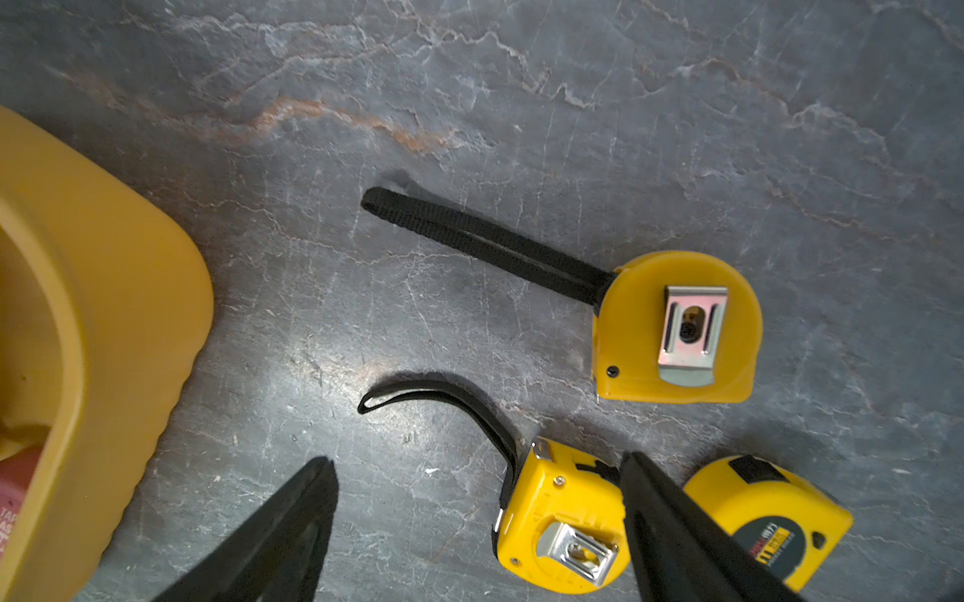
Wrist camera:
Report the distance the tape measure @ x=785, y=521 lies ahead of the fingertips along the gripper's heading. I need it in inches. ~0.9 in.
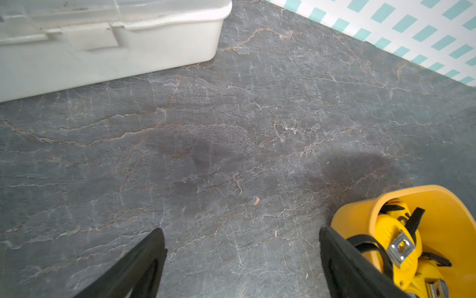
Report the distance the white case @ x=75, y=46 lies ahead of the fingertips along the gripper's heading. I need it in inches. ~3.3 in.
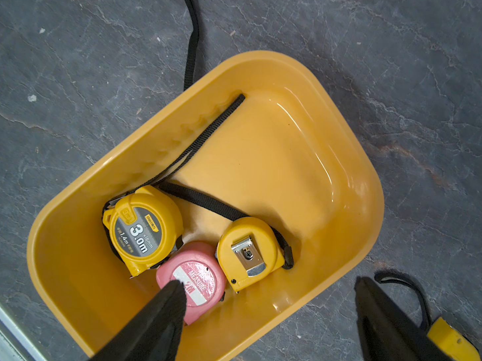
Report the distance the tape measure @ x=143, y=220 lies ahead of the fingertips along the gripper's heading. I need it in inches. ~3.5 in.
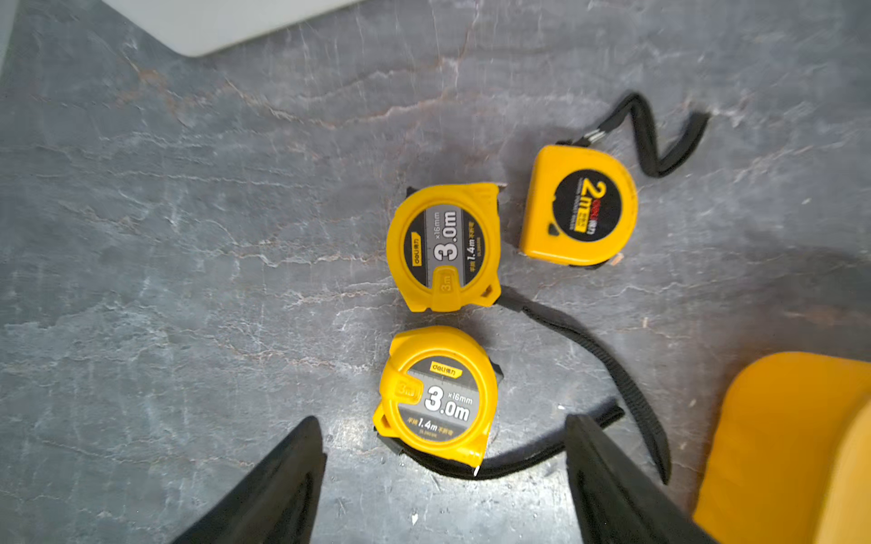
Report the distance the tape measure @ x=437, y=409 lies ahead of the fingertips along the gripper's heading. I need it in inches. ~1.6 in.
